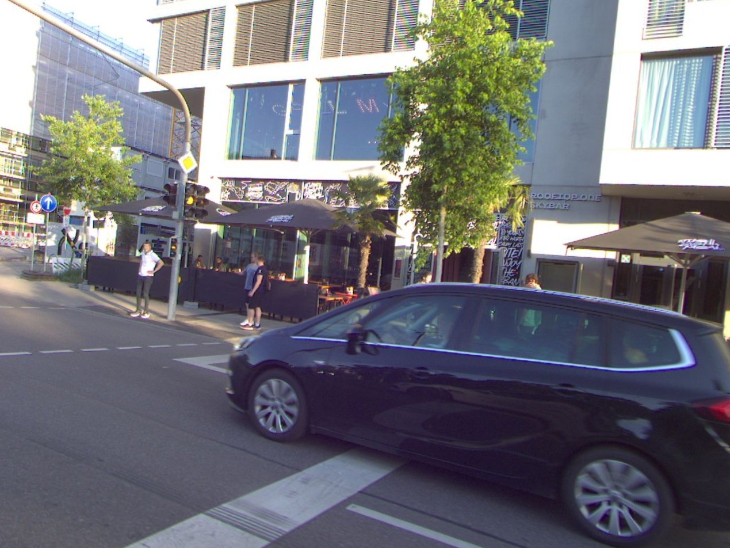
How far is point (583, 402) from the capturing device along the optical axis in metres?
4.14

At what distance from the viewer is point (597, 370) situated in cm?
419

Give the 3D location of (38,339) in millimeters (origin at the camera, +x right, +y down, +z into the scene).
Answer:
(-5365, 1030, 8790)

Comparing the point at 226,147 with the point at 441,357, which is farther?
the point at 226,147

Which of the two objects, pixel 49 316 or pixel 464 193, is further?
pixel 49 316

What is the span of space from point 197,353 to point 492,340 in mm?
6356

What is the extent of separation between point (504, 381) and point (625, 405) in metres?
0.78

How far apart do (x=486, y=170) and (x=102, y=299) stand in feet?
39.6

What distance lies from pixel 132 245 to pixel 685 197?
2783 centimetres

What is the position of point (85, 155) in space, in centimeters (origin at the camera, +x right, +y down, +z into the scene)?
(-1091, -446, 2108)

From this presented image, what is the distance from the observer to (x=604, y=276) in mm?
17365

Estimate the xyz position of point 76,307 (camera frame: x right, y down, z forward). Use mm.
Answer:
(-7652, 839, 14303)

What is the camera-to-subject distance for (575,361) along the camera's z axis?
4.25 m

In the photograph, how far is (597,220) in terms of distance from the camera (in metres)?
17.4

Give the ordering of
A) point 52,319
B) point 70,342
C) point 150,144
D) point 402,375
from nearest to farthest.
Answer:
point 402,375 < point 70,342 < point 52,319 < point 150,144

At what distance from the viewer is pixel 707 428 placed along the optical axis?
12.7 ft

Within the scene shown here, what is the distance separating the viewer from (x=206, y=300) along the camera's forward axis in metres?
16.0

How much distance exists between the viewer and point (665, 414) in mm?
3982

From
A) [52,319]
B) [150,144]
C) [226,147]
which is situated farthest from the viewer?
[150,144]

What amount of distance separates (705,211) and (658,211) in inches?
42.4

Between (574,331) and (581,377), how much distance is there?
32 cm

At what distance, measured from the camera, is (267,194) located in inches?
877

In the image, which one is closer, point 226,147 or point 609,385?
point 609,385
